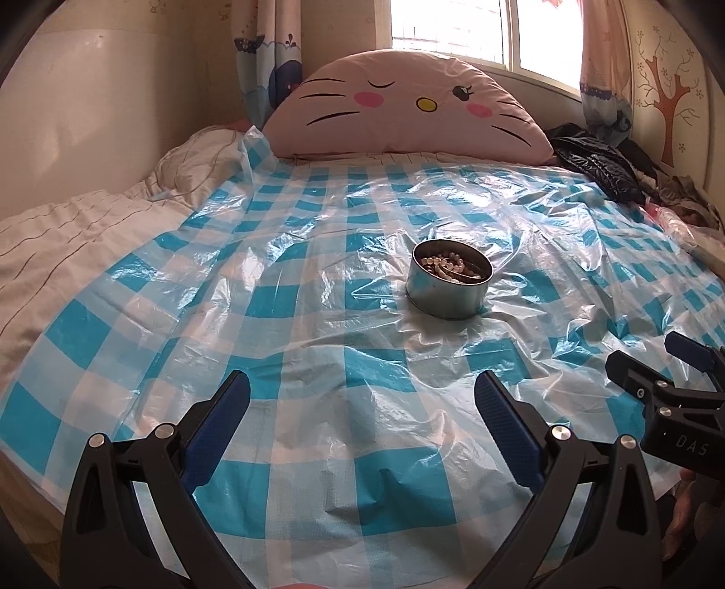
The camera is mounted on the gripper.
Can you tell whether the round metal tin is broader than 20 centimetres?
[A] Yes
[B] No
B
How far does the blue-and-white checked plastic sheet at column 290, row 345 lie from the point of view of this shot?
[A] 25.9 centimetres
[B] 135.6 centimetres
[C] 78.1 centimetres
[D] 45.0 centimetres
A
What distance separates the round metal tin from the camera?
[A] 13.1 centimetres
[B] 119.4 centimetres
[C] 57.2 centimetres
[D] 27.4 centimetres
D
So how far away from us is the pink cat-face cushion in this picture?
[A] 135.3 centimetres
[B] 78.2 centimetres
B
